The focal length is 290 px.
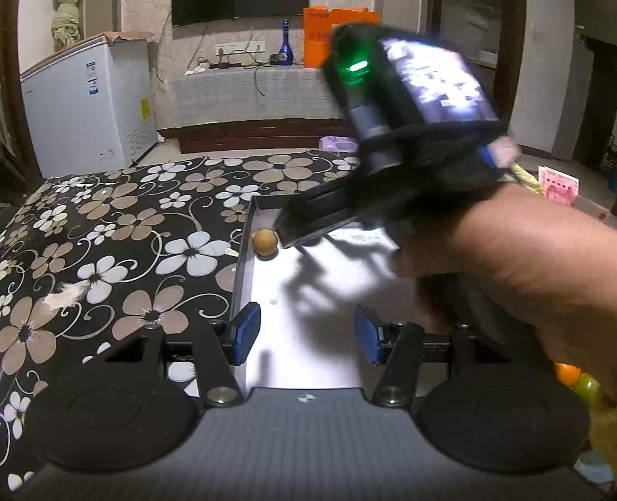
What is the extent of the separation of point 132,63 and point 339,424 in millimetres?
2016

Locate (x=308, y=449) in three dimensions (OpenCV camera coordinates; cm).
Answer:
(0.0, 3.8, 4.3)

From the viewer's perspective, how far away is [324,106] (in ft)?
5.10

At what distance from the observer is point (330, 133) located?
5.443 ft

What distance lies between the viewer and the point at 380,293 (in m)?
0.23

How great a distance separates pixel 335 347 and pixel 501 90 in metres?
2.91

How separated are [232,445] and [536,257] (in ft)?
0.31

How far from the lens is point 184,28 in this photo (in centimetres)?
145.3

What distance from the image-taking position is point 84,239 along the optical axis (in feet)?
0.92

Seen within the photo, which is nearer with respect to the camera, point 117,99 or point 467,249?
point 467,249

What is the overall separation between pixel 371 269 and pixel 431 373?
11.1 centimetres

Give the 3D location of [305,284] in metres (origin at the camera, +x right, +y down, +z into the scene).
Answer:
(-0.002, 0.036, 0.241)

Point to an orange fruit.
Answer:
(567,374)

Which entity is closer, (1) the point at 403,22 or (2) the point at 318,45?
(2) the point at 318,45

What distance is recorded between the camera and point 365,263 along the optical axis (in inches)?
10.36

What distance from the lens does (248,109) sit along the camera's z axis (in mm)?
1533

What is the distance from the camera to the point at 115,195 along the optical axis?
0.36 m

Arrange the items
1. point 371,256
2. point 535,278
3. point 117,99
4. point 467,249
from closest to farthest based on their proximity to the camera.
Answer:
1. point 535,278
2. point 467,249
3. point 371,256
4. point 117,99
